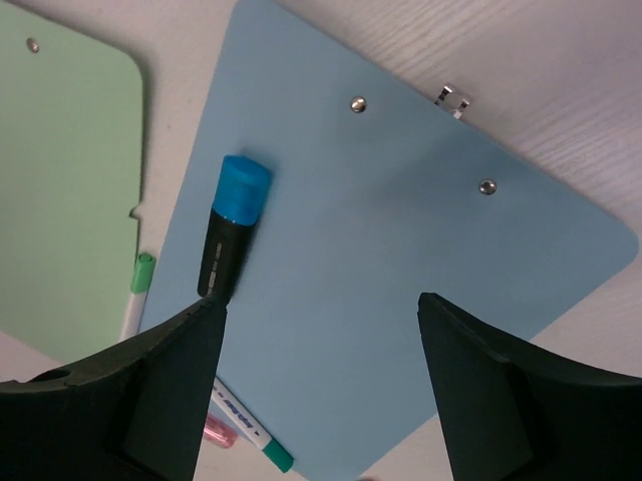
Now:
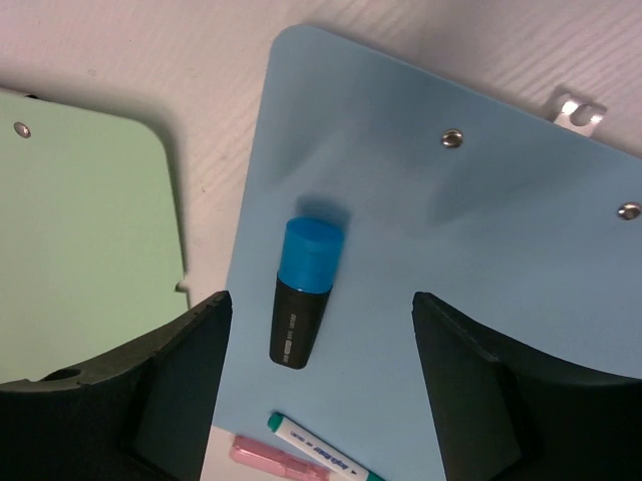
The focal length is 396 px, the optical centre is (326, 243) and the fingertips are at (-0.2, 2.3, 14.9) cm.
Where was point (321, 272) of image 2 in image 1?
[249, 206]
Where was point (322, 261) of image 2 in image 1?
[251, 196]
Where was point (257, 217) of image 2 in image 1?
[205, 154]
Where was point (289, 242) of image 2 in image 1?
[225, 174]
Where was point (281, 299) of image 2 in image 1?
[213, 228]
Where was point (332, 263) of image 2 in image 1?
[260, 200]
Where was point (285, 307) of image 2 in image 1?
[215, 236]
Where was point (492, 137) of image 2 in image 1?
[388, 108]
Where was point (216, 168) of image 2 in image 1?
[181, 109]
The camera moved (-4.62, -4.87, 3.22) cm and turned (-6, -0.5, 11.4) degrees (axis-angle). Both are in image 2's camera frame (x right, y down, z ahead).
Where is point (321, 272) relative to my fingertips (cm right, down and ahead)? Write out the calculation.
Match in image 1: (249, 206)
Lens distortion: small
Without the rotation = (249, 206) rotated by (6, 0.5, -11.4) degrees = (242, 180)
Parallax in y = 180 - 272 = -92 px
Pixels from centre = 180 - 243 = -63 px
Depth = (focal length * move down - pixels from centre * move ahead) / parallax = (396 * (-4.87) - (-63) * 3.22) / (-92) = (-1928.52 - (-202.86)) / (-92) = -1725.66 / (-92) = 18.8 cm
Right of the camera = (x - centre x) * depth / focal length = (321 - 326) * 18.8 / 396 = -0.2 cm
Down from the camera = (y - centre y) * depth / focal length = (272 - 243) * 18.8 / 396 = 1.4 cm
From the fingertips = (right, down, depth) - fingertips = (-0.2, 1.4, 18.8) - (-0.2, 2.3, 14.9) = (0.0, -0.9, 3.9) cm
Is that point where the fingertips would close? no
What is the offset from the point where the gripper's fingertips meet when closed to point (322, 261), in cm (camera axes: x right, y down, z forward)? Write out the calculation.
Match in image 1: (251, 196)
Lens distortion: small
Without the rotation = (251, 196) rotated by (6, 0.5, -11.4) degrees = (241, 169)
Parallax in y = 169 - 261 = -92 px
Pixels from centre = 169 - 243 = -74 px
Depth = (focal length * move down - pixels from centre * move ahead) / parallax = (396 * (-4.87) - (-74) * 3.22) / (-92) = (-1928.52 - (-238.28)) / (-92) = -1690.24 / (-92) = 18.4 cm
Right of the camera = (x - centre x) * depth / focal length = (322 - 326) * 18.4 / 396 = -0.2 cm
Down from the camera = (y - centre y) * depth / focal length = (261 - 243) * 18.4 / 396 = 0.8 cm
From the fingertips = (right, down, depth) - fingertips = (-0.2, 0.8, 18.4) - (-0.2, 2.3, 14.9) = (0.0, -1.5, 3.5) cm
Is that point where the fingertips would close? no
